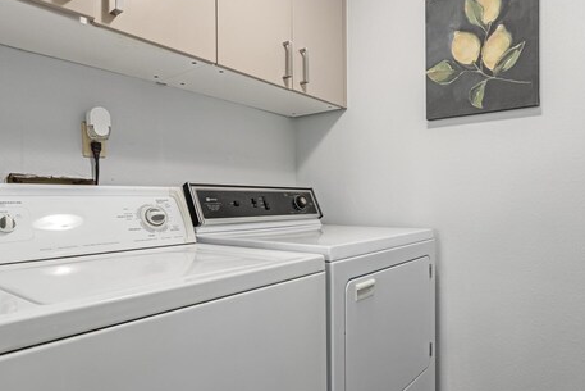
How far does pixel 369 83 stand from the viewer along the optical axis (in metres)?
1.88

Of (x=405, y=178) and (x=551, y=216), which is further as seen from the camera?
(x=405, y=178)

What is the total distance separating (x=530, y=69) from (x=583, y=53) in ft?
0.56

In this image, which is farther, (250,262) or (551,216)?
(551,216)

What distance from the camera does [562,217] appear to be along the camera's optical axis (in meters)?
1.33

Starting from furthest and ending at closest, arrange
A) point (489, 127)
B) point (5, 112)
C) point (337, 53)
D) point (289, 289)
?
point (337, 53) → point (489, 127) → point (5, 112) → point (289, 289)

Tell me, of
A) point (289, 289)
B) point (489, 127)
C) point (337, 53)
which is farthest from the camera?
point (337, 53)

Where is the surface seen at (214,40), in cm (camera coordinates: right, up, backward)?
(-26, 53, -134)

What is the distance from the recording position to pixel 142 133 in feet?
5.16

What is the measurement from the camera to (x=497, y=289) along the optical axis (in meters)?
1.49

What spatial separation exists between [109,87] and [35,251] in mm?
707

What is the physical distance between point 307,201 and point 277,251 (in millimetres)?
811

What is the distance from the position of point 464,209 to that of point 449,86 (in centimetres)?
53

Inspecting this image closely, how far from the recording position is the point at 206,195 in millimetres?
1464

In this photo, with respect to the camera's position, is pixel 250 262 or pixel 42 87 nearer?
pixel 250 262

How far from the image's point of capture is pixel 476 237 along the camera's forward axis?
60.8 inches

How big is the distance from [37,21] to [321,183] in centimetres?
138

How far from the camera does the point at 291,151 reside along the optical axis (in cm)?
223

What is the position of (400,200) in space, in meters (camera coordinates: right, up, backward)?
(0.52, -0.02, -1.78)

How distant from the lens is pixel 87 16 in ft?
3.48

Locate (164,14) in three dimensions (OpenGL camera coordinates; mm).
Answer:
(-385, 550, -1208)

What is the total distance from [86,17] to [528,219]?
160 centimetres

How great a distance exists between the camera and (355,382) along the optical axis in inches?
43.2
